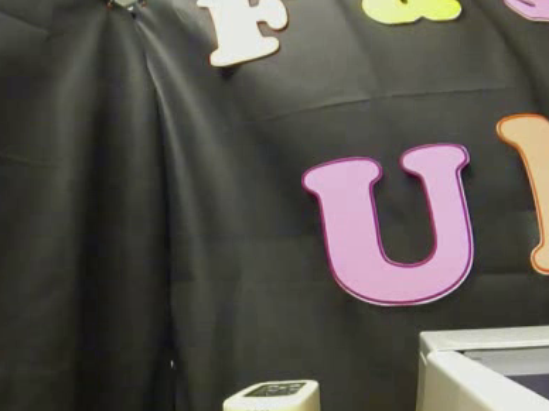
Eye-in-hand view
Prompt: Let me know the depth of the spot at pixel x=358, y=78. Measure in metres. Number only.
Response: 0.868

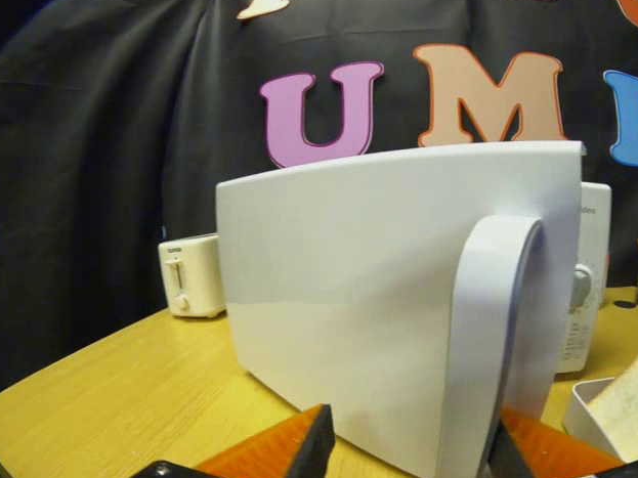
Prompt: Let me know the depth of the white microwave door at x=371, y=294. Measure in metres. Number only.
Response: 0.150

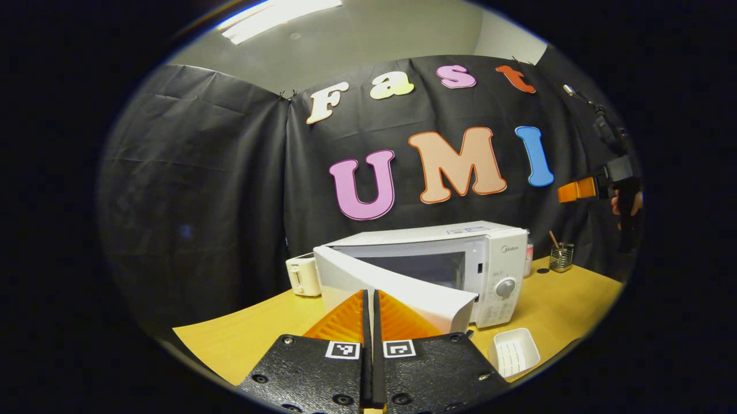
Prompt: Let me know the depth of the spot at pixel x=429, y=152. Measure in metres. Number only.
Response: 0.597

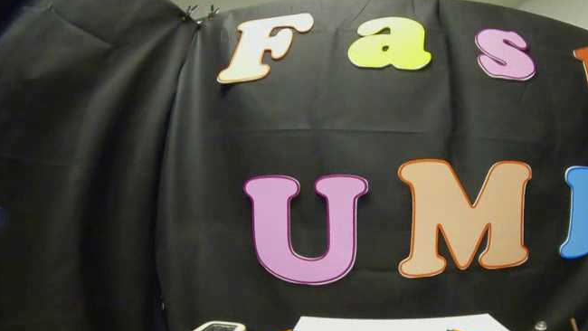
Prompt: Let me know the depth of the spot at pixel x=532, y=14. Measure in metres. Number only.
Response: 0.606

